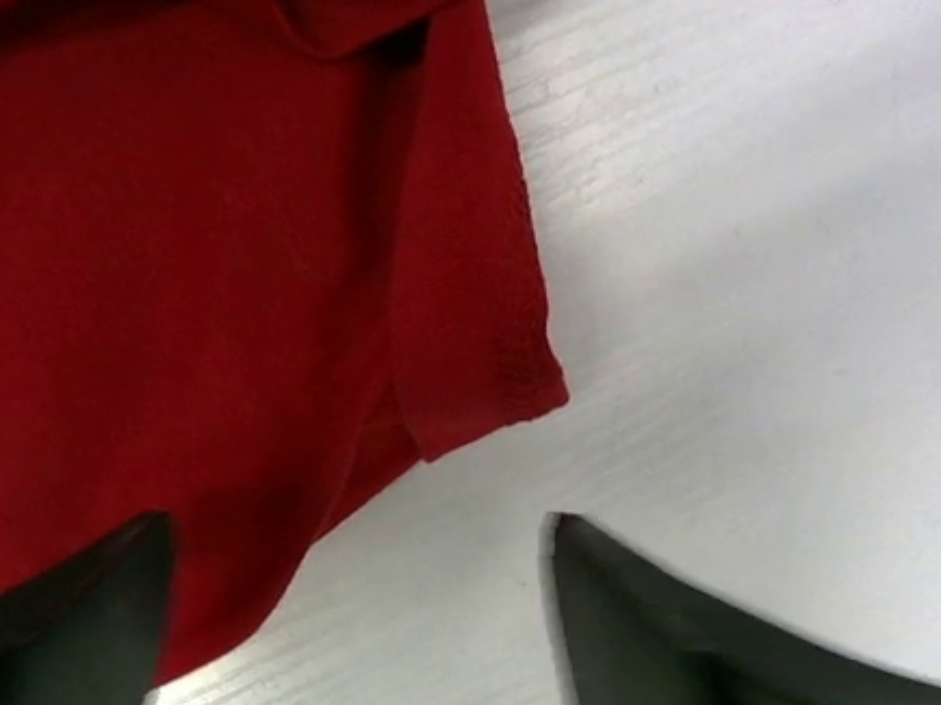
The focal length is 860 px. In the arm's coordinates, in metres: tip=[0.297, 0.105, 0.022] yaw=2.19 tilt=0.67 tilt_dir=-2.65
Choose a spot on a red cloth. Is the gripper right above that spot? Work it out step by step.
Red cloth: pixel (76, 226)
Where the gripper would land: (349, 503)
Gap right in the image ≈ -0.048 m
Gap up in the image ≈ 0.053 m
Image right, in the arm's axes = (cos(yaw), sin(yaw)) = (cos(2.19), sin(2.19)) = (-0.580, 0.814)
Image up, in the arm's axes = (-sin(yaw), cos(yaw)) = (-0.814, -0.580)
Move = gap right · image right + gap up · image up = -0.048 · (-0.580, 0.814) + 0.053 · (-0.814, -0.580) = (-0.015, -0.070) m
New position = tip + move = (0.297, 0.105) + (-0.015, -0.070) = (0.282, 0.035) m
Length of the move = √((-0.015)² + (-0.070)²) = 0.072 m
Lined up (within 0.02 m)? 0.072 ≥ 0.02, so no
